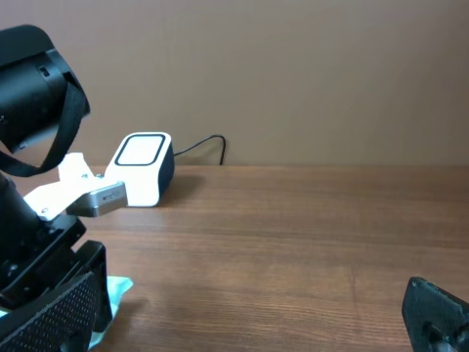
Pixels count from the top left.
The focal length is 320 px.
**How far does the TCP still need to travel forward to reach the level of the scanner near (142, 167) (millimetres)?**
383 mm in the pointing direction.

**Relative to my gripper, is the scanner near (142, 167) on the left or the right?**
Left, no doubt.

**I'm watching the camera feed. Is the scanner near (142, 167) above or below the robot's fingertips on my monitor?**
The scanner near (142, 167) appears above the robot's fingertips in the photo.

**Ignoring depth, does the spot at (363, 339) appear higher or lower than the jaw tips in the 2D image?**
The spot at (363, 339) is lower in the 2D image.

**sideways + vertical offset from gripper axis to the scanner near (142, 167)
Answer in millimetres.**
It's 173 mm left and 125 mm down in the gripper's frame.

